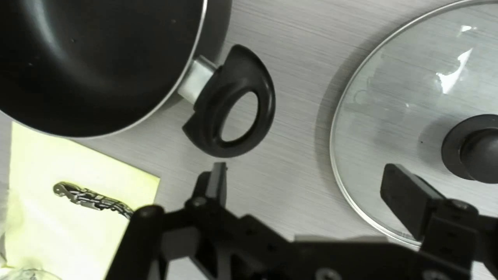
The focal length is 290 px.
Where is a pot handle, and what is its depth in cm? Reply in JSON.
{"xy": [241, 78], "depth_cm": 19.6}
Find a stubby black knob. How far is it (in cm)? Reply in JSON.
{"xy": [469, 149], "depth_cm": 23.3}
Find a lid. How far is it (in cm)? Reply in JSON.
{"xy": [422, 86], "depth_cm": 27.7}
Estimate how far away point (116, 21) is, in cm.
31.8
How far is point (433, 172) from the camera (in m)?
0.297
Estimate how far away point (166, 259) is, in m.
0.112
